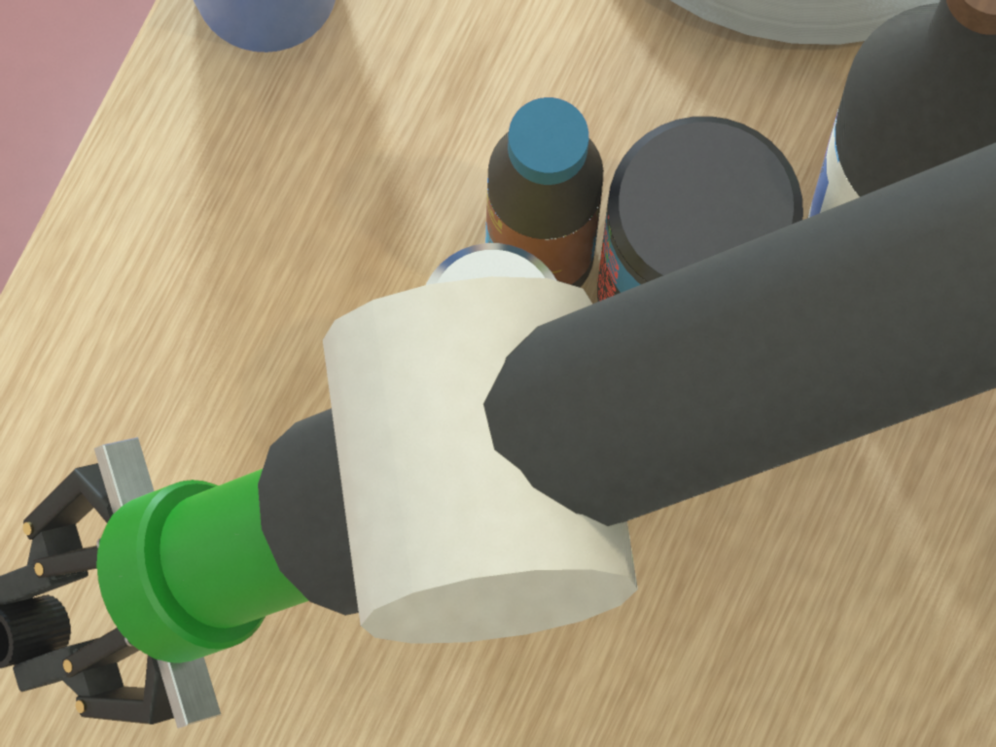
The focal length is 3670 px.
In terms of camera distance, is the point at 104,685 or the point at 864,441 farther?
the point at 864,441

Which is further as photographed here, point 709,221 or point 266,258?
point 266,258

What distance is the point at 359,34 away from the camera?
1.52 m

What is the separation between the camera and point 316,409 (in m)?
1.47

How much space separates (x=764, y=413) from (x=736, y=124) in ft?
1.09

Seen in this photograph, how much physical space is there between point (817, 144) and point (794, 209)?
0.429 feet

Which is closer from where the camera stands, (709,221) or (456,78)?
(709,221)

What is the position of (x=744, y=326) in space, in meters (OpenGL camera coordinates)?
(0.072, 0.014, -1.074)

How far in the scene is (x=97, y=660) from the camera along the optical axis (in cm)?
129.1

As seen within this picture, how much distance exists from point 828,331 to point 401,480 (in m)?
0.15

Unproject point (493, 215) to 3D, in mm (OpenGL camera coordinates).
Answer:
(-2, 61, -1417)

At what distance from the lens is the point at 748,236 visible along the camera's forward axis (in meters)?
1.38

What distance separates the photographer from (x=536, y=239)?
4.620 feet

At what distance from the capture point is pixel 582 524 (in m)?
1.12

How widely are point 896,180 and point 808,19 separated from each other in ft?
0.71

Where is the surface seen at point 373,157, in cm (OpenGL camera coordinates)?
(-5.1, 8.9, -150.1)

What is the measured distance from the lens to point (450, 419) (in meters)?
1.12

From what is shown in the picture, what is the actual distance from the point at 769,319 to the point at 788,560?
397 mm

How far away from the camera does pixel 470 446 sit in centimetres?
112.0

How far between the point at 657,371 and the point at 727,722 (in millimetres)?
374

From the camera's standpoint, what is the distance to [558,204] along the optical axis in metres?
1.38
